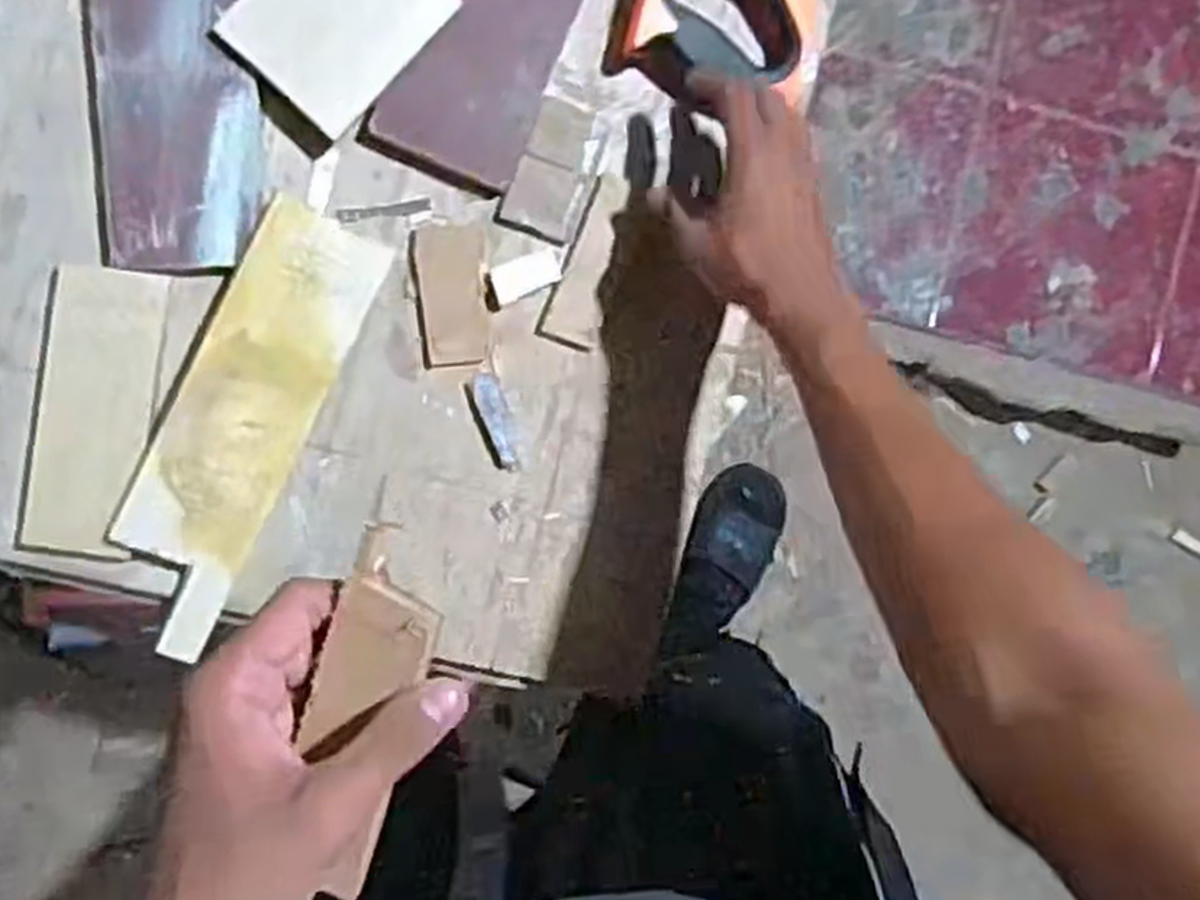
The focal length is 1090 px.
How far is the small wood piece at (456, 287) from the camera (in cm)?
68.8
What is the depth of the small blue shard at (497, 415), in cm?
70.1
